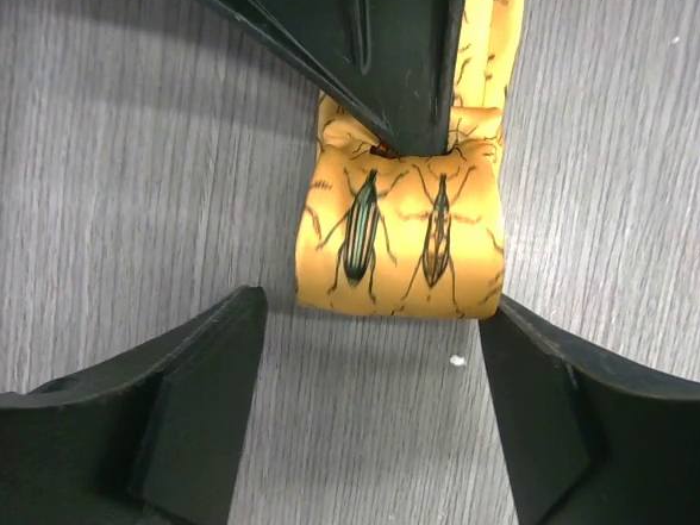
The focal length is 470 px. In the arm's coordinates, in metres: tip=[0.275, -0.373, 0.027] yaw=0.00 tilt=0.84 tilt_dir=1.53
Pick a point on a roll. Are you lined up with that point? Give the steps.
Roll: pixel (401, 251)
Spot straight below the gripper: (371, 299)
Gap right in the picture ≈ 0.007 m
Gap up in the picture ≈ 0.016 m
Picture right, in the arm's axes = (cos(yaw), sin(yaw)) = (cos(0.00), sin(0.00)) = (1.000, 0.000)
Picture up, in the arm's axes = (-sin(yaw), cos(yaw)) = (0.000, 1.000)
Move = gap right × picture right + gap up × picture up = 0.007 × (1.000, 0.000) + 0.016 × (0.000, 1.000) = (0.007, 0.016) m
Target = tip + move = (0.275, -0.373) + (0.007, 0.016) = (0.282, -0.357) m
Length of the move = √(0.007² + 0.016²) = 0.017 m
Lined up (within 0.02 m)? 0.017 < 0.02, so yes
